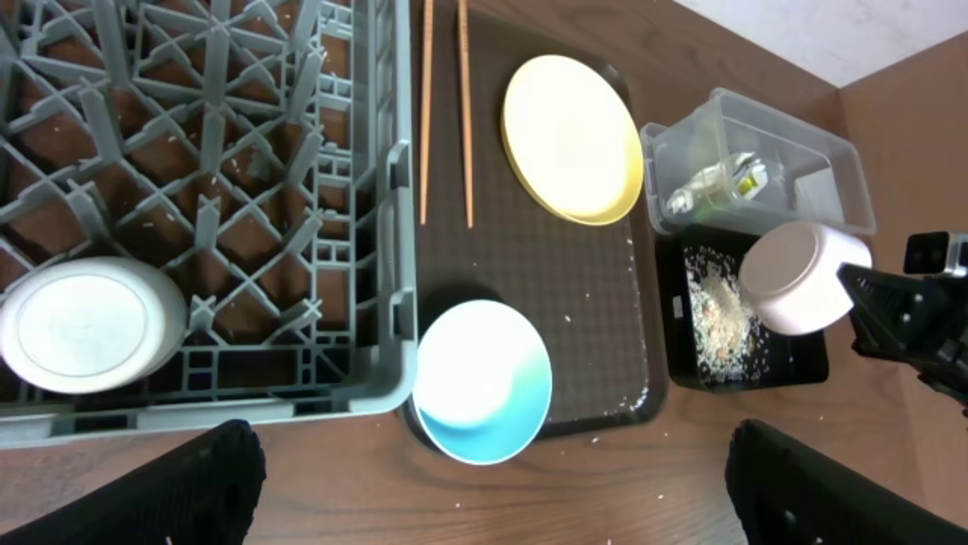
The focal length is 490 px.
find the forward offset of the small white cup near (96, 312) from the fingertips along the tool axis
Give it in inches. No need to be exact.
4 inches

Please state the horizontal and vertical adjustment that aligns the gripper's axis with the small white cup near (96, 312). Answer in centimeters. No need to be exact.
left 17 centimeters / down 4 centimeters

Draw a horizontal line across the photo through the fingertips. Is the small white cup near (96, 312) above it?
yes

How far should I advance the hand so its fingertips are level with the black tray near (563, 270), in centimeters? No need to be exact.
37 centimeters

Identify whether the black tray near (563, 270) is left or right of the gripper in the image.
right

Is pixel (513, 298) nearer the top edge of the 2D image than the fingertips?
yes

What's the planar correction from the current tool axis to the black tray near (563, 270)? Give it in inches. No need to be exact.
right 3 inches / down 5 inches

